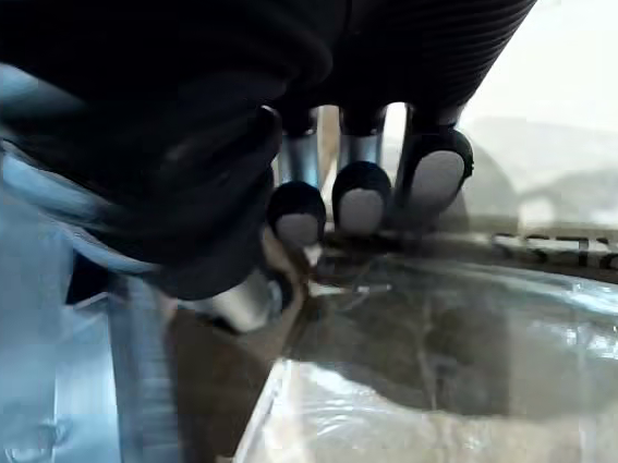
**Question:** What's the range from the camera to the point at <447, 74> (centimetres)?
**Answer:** 7.8

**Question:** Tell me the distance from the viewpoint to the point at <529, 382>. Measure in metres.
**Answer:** 0.093

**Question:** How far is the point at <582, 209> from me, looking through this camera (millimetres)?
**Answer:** 125

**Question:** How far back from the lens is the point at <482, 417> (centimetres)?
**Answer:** 9.3

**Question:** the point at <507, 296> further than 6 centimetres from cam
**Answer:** yes

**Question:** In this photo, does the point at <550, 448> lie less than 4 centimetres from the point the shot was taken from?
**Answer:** no

